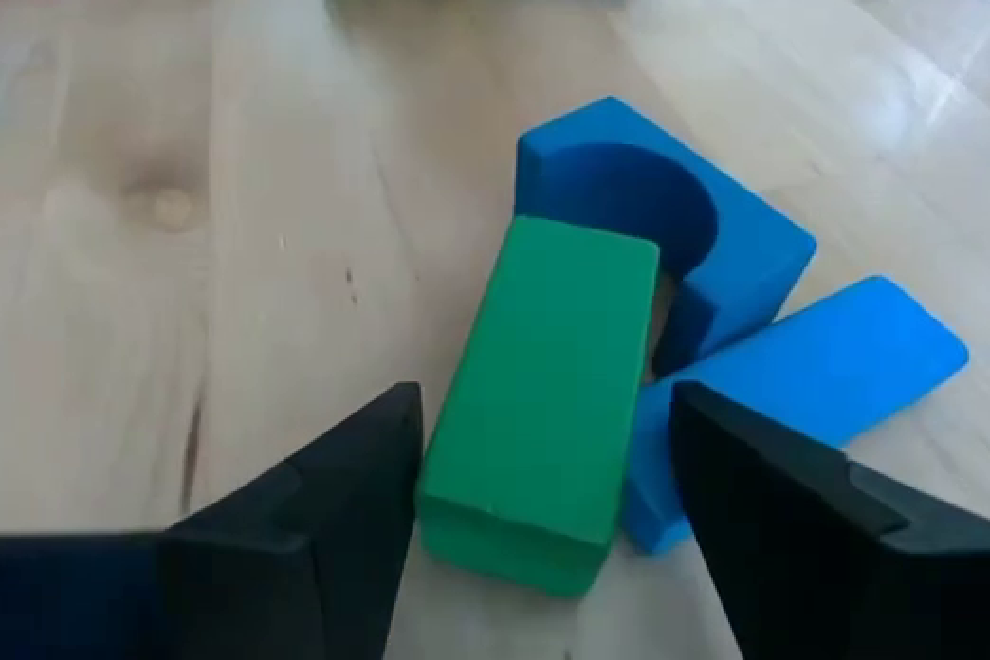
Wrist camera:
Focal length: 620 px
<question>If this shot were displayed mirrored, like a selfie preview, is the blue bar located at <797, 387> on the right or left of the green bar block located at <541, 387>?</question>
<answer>left</answer>
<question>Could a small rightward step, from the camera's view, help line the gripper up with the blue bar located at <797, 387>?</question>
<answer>yes</answer>
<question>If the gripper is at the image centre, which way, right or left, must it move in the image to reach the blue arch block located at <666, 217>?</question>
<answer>right</answer>
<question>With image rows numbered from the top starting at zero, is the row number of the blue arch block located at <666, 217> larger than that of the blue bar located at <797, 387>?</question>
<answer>no</answer>
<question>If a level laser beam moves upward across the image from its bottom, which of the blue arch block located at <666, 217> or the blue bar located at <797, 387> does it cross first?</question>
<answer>the blue bar</answer>
